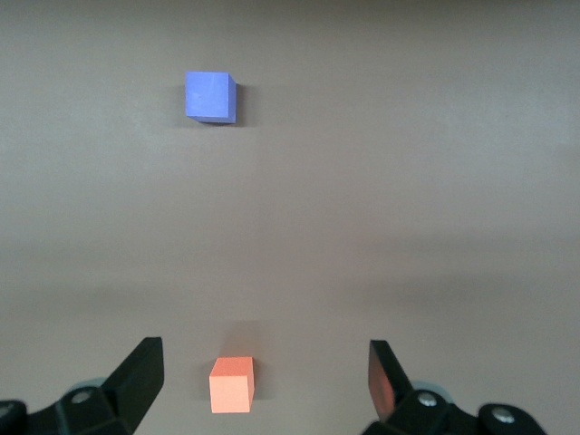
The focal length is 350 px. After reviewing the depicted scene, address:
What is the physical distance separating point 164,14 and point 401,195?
1.506 ft

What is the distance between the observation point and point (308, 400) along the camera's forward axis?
24.11 inches

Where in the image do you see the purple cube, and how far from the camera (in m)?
[209, 97], 0.483 m

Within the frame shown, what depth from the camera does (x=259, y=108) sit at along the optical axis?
21.39 inches

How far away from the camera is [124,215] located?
1.865ft

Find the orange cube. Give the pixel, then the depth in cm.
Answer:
(231,383), 54.8 cm

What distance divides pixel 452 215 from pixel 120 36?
58.9 centimetres

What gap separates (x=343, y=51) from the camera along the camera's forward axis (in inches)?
20.88

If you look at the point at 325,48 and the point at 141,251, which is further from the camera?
the point at 141,251

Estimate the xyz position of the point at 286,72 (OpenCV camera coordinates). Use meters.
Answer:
(-0.008, -0.224, 0.535)

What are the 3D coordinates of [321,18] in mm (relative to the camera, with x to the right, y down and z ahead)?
(44, -302, 524)

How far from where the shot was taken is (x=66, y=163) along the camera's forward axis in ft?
1.828

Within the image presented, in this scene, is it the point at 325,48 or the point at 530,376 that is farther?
the point at 530,376

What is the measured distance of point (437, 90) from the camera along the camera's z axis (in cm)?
53.7

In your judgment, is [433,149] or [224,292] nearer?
[433,149]

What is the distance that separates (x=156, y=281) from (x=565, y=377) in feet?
2.359

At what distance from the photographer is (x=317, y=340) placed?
0.596m

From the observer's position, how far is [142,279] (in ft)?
1.915

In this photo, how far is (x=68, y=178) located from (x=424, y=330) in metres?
0.638
